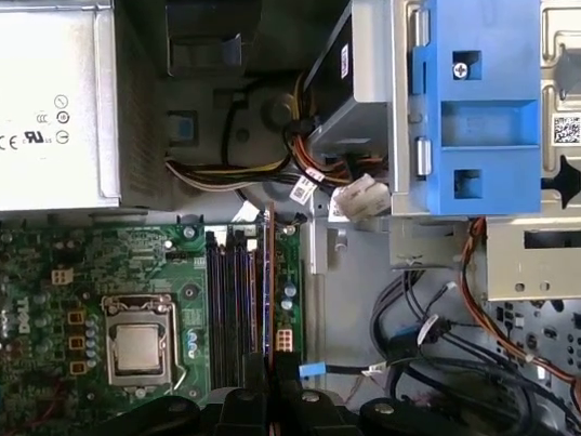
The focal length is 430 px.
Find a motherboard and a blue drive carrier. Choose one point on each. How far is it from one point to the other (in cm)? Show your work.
Motherboard: pixel (98, 320), depth ≈ 31.0 cm
Blue drive carrier: pixel (476, 71), depth ≈ 15.8 cm
Gap in the image plane ≈ 22.6 cm
Depth gap = 31.0 − 15.8 = 15.2 cm
Distance = √(gap in the image plane² + depth gap²) = √(22.6² + 15.2²) = 27.2 cm
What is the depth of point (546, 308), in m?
0.271
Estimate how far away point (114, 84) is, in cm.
16.5
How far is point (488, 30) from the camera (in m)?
0.154
